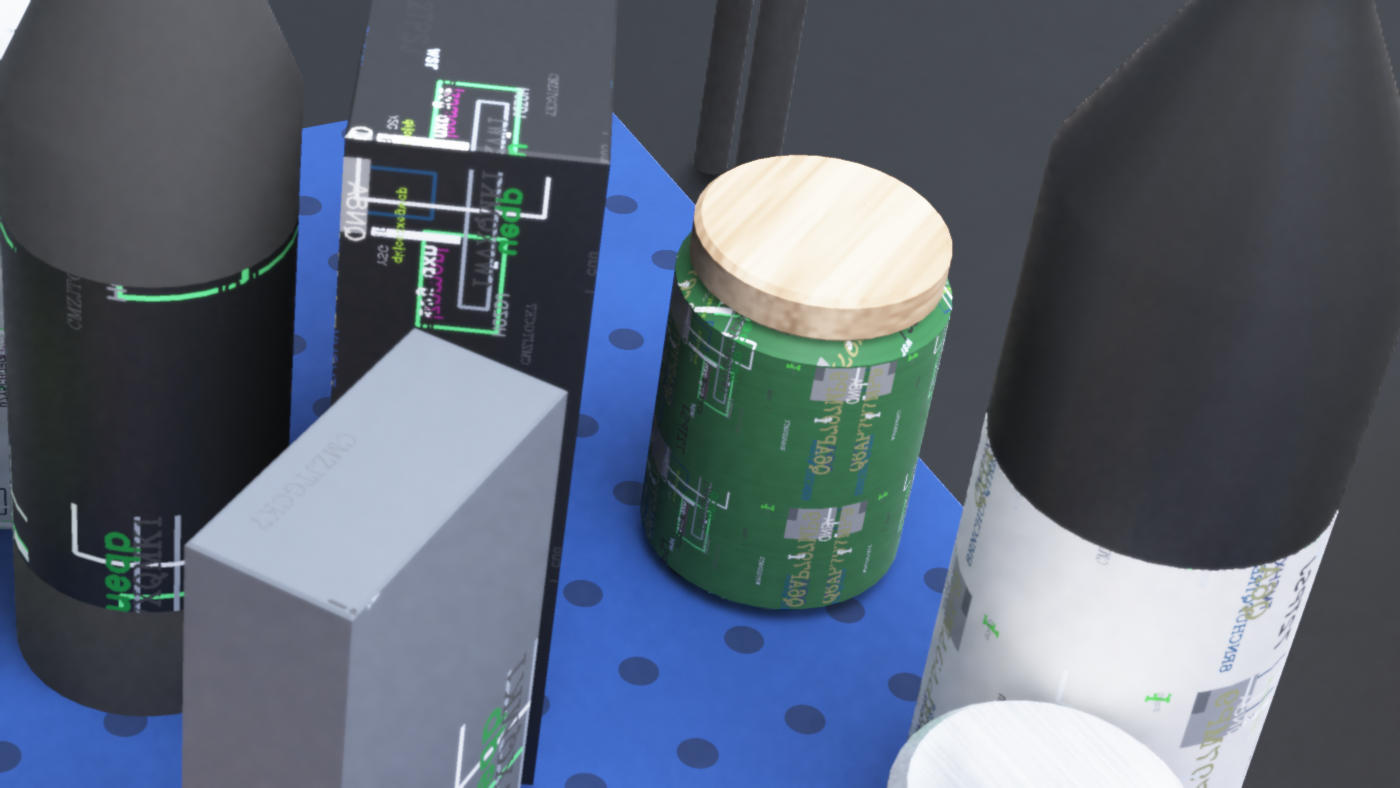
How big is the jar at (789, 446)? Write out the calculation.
Real size ≈ 13.6 cm
Opposite edges: (766, 608), (832, 158)
Apparent size = √((832 − 766)² + (608 − 158)²) = 455 px
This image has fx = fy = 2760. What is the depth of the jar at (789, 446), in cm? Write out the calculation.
Distance = focal length × real size ÷ apparent size = 2760 × 13.6 ÷ 455 = 82.5 cm
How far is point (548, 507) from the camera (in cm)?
63.9
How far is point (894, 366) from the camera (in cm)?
78.6
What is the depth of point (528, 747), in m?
0.764
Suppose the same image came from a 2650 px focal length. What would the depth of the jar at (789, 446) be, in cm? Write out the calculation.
Distance = focal length × real size ÷ apparent size = 2650 × 13.6 ÷ 455 = 79.2 cm
